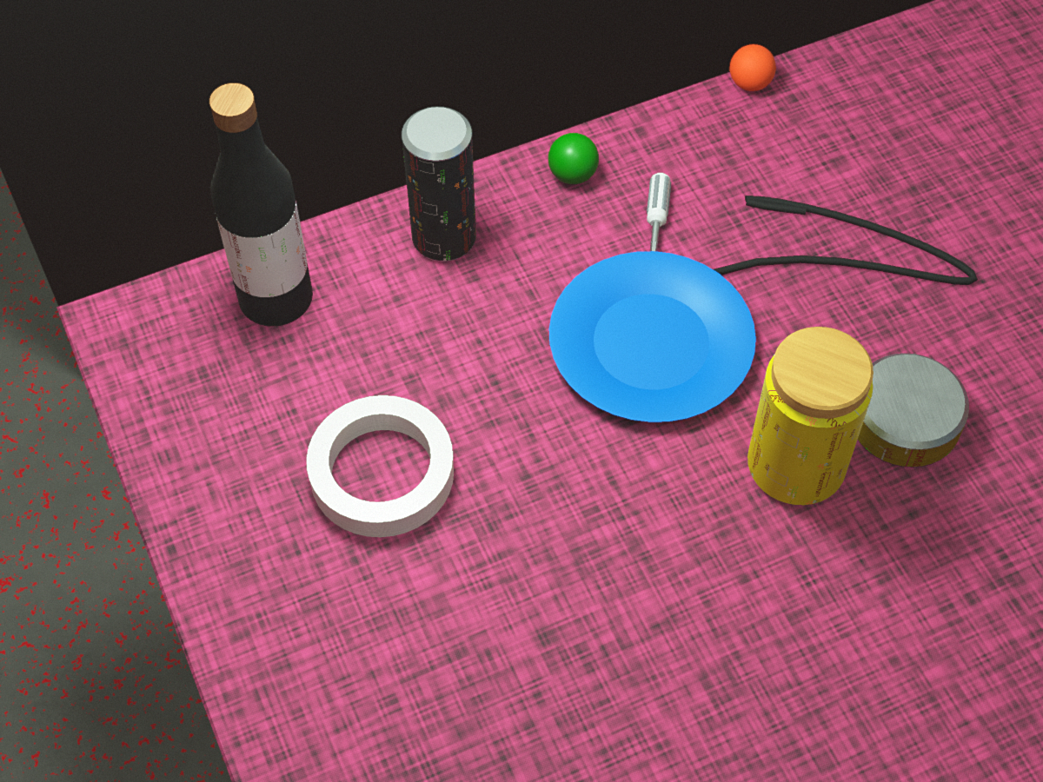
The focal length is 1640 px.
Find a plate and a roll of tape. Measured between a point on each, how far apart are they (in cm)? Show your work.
Plate: pixel (652, 336), depth ~ 129.1 cm
Roll of tape: pixel (370, 420), depth ~ 123.8 cm
Offset in the image plane ~ 22.7 cm
Depth offset = 129.1 - 123.8 = 5.3 cm
Straight-line distance = sqrt(offset in the image plane**2 + depth offset**2) = sqrt(22.7**2 + 5.3**2) = 23.3 cm
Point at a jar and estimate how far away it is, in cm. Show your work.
Location: (810, 415)
Edges: (759, 399), (859, 432)
Apparent size = sqrt((859 - 759)**2 + (432 - 399)**2) = 105 px
Real size ~ 7.2 cm
Depth = focal length * real size / apparent size = 1640 * 7.2 / 105 = 112.5 cm
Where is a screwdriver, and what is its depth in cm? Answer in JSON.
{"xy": [658, 205], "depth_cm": 134.6}
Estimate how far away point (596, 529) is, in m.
1.205
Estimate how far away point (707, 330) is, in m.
1.294
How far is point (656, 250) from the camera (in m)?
1.330
